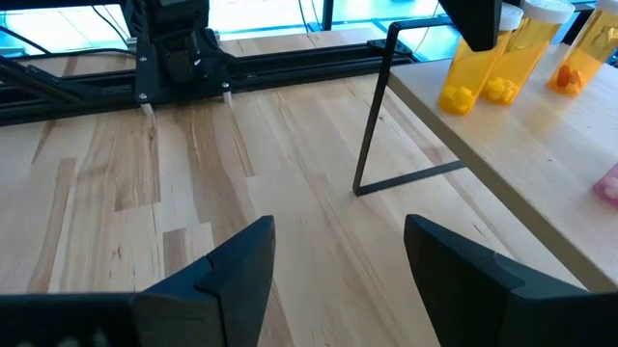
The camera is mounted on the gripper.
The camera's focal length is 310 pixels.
Suppose the orange-yellow medicine bottle located at (473, 63) and the yellow bottle located at (593, 47) swapped spots. In the image, which side of the yellow bottle located at (593, 47) would the orange-yellow medicine bottle located at (473, 63) then be on: right or left?
right
As a shutter curtain closes across the frame starting from the right, which is hidden last, the yellow bottle located at (593, 47) or the orange-yellow medicine bottle located at (473, 63)?
the orange-yellow medicine bottle
Would it be wrong to say the gripper is to the left of the white cap located at (509, 14) in the wrist camera image?
no
